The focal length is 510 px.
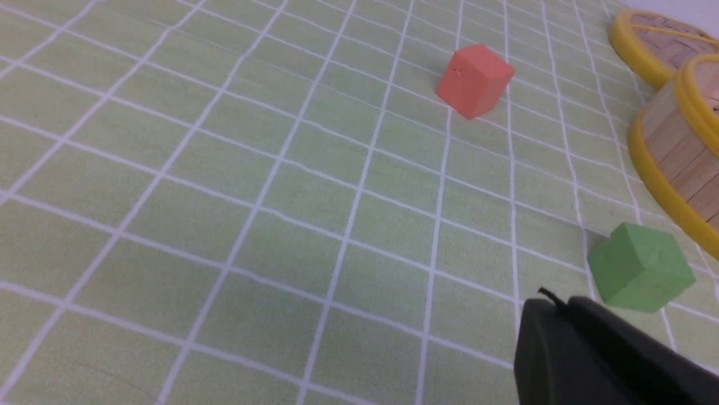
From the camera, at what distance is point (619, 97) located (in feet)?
1.637

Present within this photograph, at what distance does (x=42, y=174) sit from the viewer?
0.747 feet

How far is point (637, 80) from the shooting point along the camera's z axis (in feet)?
1.786

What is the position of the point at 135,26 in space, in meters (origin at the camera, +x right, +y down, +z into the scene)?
(-0.143, -0.115, 0.321)

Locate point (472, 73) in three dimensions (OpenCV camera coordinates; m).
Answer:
(0.078, -0.096, 0.362)

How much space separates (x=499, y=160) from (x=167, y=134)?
21.8cm

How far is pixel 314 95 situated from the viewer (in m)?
0.335

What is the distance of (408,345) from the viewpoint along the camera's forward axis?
23.1cm

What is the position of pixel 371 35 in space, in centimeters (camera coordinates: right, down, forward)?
(0.7, -14.2, 41.7)

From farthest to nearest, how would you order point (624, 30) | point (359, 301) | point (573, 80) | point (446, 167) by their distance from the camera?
point (624, 30) > point (573, 80) > point (446, 167) > point (359, 301)

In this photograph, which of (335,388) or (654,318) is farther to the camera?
(654,318)

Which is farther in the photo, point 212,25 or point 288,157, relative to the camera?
point 212,25

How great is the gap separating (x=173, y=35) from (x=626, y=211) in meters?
0.333

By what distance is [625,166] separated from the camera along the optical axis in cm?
41.0

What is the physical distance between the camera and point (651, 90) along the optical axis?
1.752ft

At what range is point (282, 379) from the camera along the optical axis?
0.660 ft

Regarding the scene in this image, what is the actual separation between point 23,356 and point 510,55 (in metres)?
0.446

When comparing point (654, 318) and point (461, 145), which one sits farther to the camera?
point (461, 145)

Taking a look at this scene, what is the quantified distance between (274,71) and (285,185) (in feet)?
0.343

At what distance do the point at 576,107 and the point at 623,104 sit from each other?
0.073 meters

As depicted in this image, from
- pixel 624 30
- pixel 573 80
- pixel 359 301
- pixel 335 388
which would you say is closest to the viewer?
pixel 335 388

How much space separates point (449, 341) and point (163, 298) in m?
0.129

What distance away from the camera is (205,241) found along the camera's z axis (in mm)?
232
